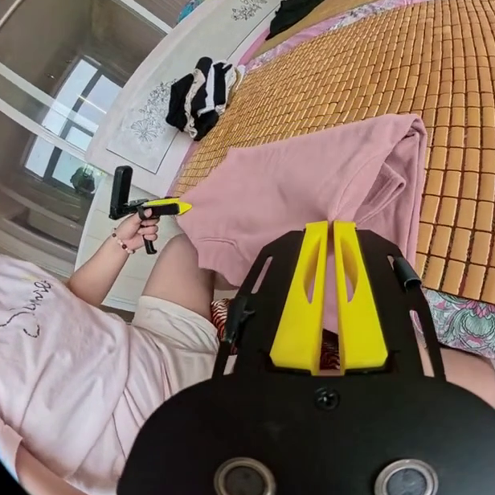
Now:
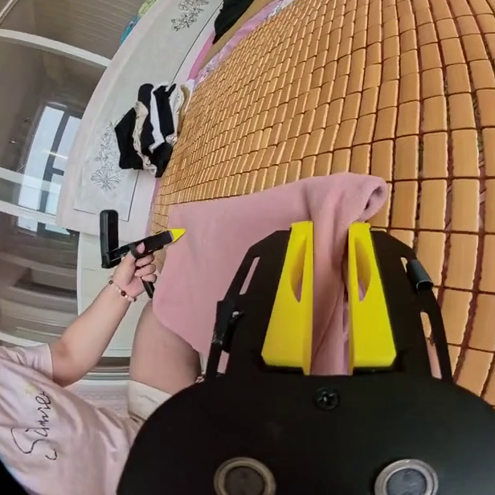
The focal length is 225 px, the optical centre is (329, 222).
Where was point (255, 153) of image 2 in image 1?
[321, 117]
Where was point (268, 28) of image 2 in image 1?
[331, 38]
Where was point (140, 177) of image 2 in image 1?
[177, 137]
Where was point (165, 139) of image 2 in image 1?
[214, 107]
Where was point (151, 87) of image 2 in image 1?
[210, 60]
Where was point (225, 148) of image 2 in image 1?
[291, 114]
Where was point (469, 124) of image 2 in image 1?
[461, 107]
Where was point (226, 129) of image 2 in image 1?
[291, 102]
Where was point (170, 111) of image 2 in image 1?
[224, 85]
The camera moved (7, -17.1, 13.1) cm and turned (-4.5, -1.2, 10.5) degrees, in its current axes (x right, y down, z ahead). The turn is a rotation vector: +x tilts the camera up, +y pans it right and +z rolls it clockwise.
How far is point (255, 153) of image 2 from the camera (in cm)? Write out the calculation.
Match in image 1: (321, 117)
Lens distortion: too large to triangulate
Depth by eye ≈ 36.4 cm
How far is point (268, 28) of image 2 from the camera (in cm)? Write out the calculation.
Match in image 1: (331, 38)
Lens distortion: too large to triangulate
Depth by eye ≈ 51.4 cm
